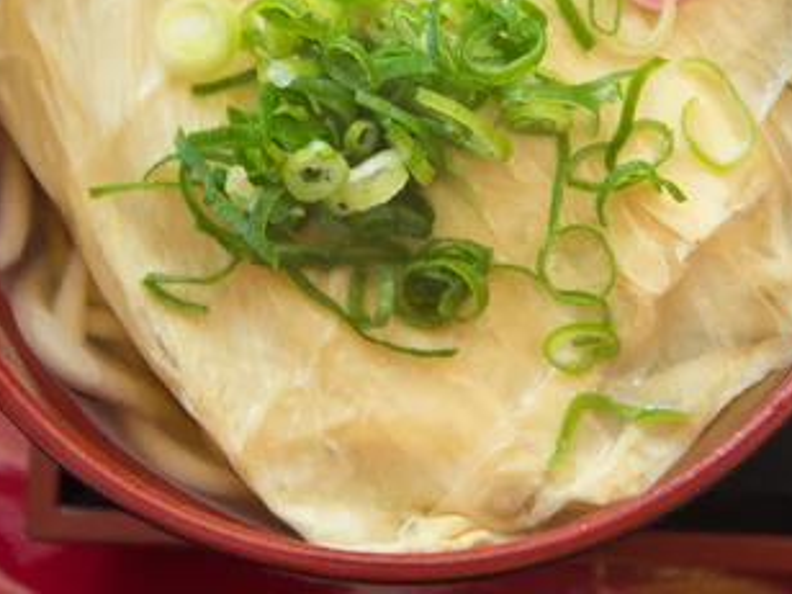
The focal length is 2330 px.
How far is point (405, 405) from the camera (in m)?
0.317
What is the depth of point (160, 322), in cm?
31.9
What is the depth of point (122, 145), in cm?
32.1
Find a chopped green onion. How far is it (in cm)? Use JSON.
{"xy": [608, 410], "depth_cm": 31.7}
